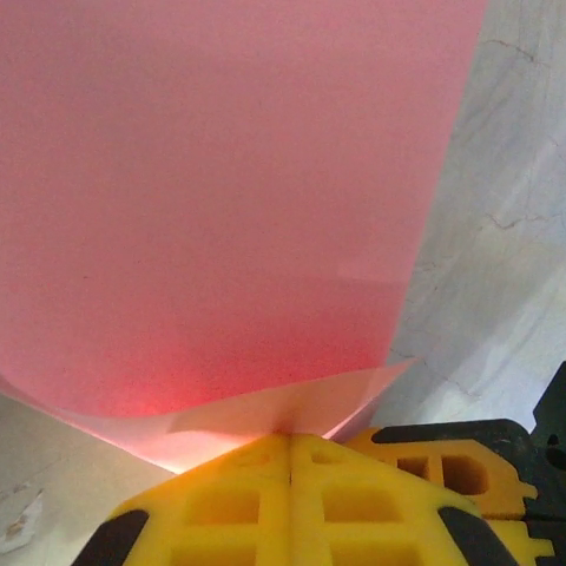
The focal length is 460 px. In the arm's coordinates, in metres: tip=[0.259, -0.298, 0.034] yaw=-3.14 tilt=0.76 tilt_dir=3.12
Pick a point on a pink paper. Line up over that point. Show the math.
Pink paper: pixel (183, 188)
Going straight down, the gripper lands at: (243, 421)
Error right in the image ≈ -0.009 m
Error up in the image ≈ 0.054 m
Image right, in the arm's axes = (cos(yaw), sin(yaw)) = (cos(-3.14), sin(-3.14)) = (-1.000, -0.002)
Image up, in the arm's axes = (-sin(yaw), cos(yaw)) = (0.002, -1.000)
Move = error right · image right + error up · image up = -0.009 · (-1.000, -0.002) + 0.054 · (0.002, -1.000) = (0.009, -0.054) m
Goal = tip + move = (0.259, -0.298) + (0.009, -0.054) = (0.268, -0.352) m
Length of the move = √(0.009² + (-0.054)²) = 0.055 m
Lined up before moving (within 0.02 m)? 0.055 ≥ 0.02, so no
